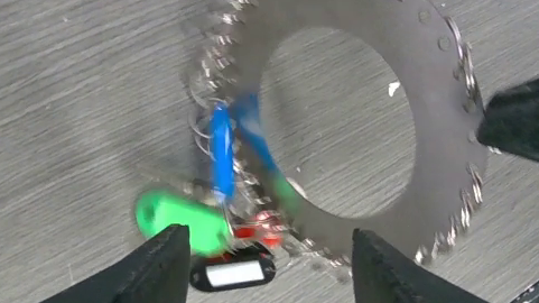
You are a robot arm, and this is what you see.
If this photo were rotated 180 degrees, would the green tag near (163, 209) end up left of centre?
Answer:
no
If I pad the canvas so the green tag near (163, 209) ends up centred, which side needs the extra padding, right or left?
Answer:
left
